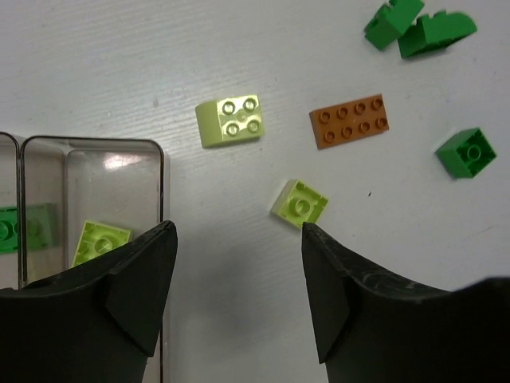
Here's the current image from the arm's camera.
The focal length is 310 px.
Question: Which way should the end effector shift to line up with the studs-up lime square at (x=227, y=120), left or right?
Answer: left

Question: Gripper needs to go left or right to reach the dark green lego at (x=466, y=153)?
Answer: right

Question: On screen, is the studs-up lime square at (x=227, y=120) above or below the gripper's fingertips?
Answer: above

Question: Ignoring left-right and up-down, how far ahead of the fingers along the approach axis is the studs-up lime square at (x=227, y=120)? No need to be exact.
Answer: 11 cm

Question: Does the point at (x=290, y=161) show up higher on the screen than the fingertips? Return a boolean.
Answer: true

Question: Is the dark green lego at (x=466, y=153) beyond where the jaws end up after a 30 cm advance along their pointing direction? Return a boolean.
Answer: false

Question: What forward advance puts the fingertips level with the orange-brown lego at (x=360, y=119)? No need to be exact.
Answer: 13 cm

